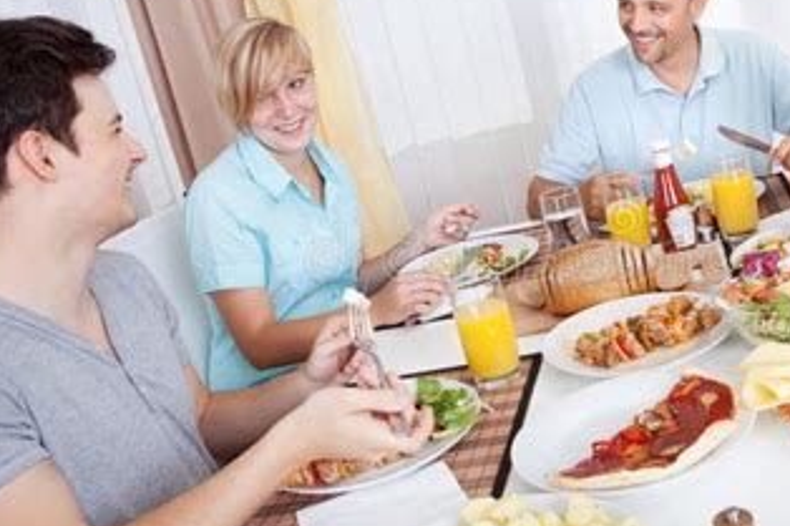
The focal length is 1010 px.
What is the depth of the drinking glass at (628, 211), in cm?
181.0
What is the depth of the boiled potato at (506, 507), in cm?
92.4
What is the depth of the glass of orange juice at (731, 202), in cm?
177.1
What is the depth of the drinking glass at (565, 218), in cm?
185.7
